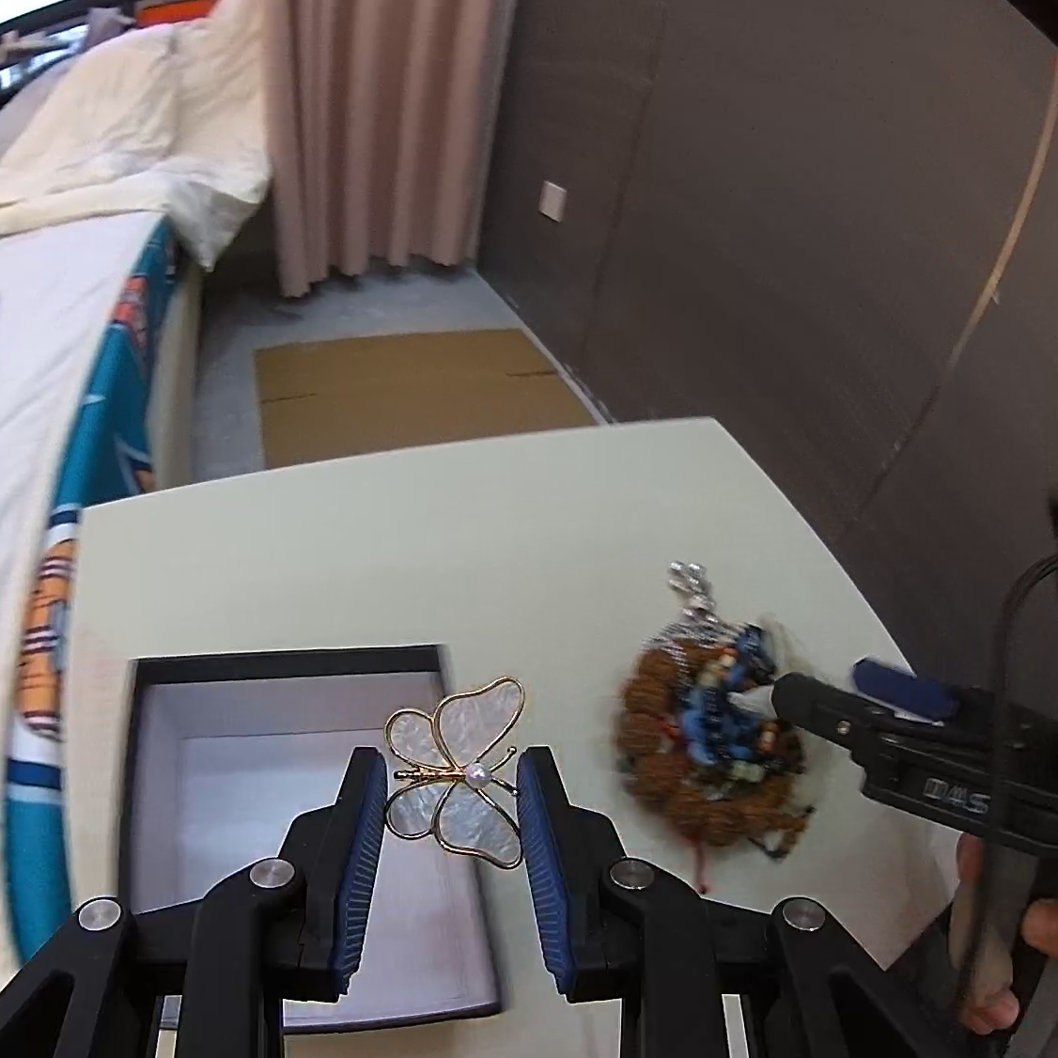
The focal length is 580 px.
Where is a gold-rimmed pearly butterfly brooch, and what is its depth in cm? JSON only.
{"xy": [458, 772], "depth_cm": 13.3}
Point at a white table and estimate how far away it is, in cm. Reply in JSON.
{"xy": [350, 545], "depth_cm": 28.7}
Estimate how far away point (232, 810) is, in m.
0.200
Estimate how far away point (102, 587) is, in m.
0.254
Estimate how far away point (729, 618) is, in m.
0.283
